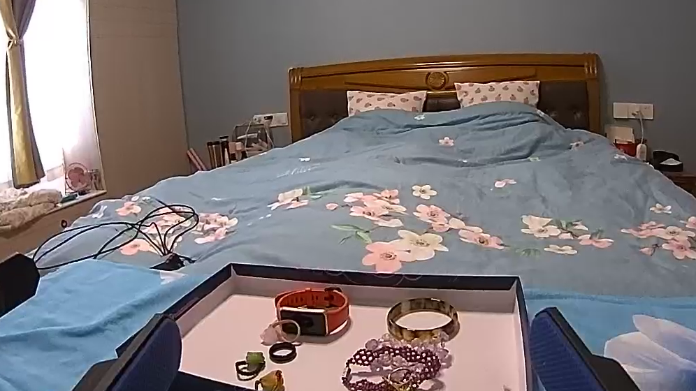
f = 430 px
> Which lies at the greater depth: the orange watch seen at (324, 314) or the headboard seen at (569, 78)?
The headboard is more distant.
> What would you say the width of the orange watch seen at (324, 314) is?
It's about 6.2 centimetres across.
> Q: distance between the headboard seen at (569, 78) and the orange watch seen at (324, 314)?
Approximately 215.8 centimetres.
